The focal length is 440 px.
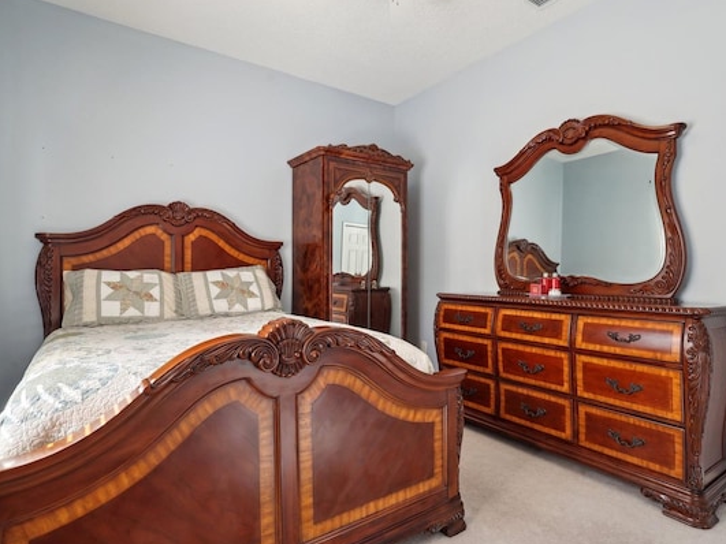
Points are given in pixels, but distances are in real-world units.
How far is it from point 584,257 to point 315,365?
6.61 ft

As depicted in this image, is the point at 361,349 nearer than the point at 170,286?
Yes

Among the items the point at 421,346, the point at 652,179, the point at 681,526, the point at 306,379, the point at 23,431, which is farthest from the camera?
the point at 421,346

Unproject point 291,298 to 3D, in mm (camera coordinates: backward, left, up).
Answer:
(-3558, 577, -218)

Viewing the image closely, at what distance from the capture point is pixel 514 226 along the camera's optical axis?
310 cm

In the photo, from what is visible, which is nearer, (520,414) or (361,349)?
(361,349)

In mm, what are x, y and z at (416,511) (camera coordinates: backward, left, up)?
(-1638, -202, -907)

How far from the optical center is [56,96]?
272 centimetres

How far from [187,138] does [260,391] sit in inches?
97.1

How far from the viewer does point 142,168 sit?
9.82 feet

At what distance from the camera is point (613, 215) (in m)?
2.55

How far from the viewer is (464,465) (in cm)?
239

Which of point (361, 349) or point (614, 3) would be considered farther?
point (614, 3)

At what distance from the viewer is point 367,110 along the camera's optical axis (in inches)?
161

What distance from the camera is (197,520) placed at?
1205 mm

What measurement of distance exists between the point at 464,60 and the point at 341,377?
2.90 metres

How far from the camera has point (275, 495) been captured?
133 cm

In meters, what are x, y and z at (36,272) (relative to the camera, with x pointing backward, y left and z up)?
(-2.64, 1.95, 0.00)

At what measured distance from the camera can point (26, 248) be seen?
2.64 metres

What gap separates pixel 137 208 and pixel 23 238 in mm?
636

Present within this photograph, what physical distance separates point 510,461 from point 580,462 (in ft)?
1.18

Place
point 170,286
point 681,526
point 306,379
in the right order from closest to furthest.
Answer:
1. point 306,379
2. point 681,526
3. point 170,286

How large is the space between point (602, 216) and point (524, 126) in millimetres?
894
